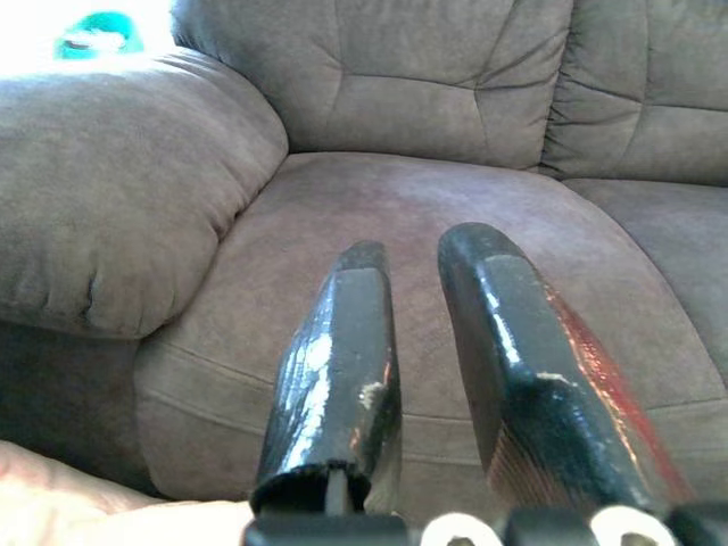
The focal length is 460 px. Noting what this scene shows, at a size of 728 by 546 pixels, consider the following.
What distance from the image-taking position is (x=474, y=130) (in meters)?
0.76

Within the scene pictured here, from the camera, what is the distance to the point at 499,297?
6.7 cm

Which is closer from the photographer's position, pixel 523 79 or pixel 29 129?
pixel 29 129

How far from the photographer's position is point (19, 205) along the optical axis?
281mm

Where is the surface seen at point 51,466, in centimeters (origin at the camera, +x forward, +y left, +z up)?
(39.0, 27.0, -17.6)

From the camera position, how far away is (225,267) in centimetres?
41.3

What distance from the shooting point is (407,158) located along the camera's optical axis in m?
0.73

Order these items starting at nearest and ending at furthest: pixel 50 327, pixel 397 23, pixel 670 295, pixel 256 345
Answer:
pixel 50 327
pixel 256 345
pixel 670 295
pixel 397 23

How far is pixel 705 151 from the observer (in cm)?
77.9

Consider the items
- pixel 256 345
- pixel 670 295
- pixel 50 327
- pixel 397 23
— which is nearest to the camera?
pixel 50 327

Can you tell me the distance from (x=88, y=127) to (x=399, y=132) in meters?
0.49

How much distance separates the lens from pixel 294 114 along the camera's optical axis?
73.4 centimetres

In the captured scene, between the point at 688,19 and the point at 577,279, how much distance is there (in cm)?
60.8

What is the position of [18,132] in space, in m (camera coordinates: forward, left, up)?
(0.309, 0.236, 0.089)

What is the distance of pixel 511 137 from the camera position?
2.539 feet

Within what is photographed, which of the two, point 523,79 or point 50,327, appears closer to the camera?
point 50,327

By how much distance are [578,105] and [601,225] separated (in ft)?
1.04

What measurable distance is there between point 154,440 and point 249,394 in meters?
0.09

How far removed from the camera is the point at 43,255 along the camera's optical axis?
281 millimetres

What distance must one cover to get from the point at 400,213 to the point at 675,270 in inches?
12.29

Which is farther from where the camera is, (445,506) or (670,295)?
(670,295)

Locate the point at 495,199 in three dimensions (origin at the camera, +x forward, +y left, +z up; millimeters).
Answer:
(578, -165, 81)

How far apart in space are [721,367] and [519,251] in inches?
17.85
